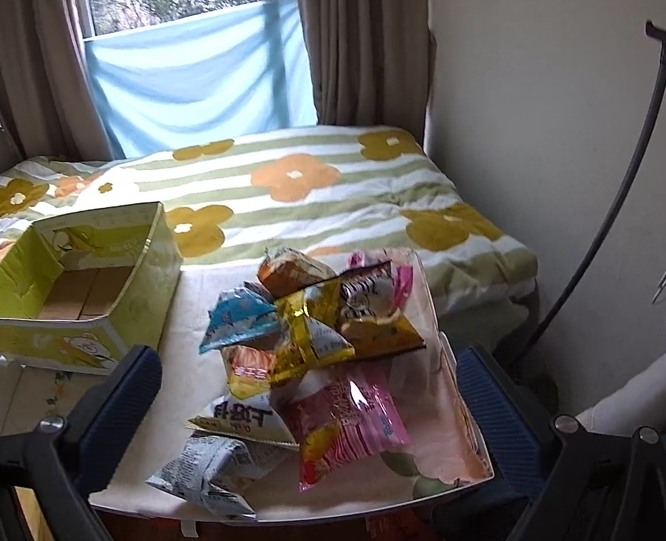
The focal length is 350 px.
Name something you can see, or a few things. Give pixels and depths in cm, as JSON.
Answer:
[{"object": "grey packet", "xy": [215, 470], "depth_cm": 26.1}, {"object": "pink packet", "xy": [346, 425], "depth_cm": 30.6}]

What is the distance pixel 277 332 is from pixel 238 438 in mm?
134

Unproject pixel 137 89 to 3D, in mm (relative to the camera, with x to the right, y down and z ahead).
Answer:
(-921, -857, 1307)

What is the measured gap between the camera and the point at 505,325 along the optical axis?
77.4cm

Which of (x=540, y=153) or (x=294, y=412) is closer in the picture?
(x=294, y=412)

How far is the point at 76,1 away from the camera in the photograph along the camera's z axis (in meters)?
0.910

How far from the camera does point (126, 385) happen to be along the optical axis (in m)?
0.085

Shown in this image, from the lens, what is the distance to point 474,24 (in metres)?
0.873

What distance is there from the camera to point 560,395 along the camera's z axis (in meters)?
0.762

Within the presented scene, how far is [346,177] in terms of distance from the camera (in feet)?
3.609

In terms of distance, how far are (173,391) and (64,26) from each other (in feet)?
5.314

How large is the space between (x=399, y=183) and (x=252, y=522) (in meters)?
0.985

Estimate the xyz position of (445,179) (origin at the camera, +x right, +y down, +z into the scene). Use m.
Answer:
(0.365, -0.286, 1.057)

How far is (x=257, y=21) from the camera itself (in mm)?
1243

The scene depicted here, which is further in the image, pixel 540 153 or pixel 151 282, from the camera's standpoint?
pixel 540 153

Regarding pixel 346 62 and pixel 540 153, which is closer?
pixel 540 153

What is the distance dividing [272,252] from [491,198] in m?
0.859

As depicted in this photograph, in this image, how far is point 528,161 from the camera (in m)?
0.825
